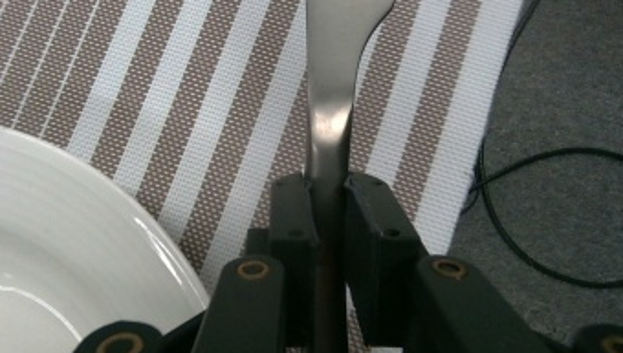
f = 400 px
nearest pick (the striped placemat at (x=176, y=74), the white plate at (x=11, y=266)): white plate
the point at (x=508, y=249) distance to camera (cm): 79.0
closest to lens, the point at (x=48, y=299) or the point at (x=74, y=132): point at (x=48, y=299)
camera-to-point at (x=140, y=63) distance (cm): 15.7
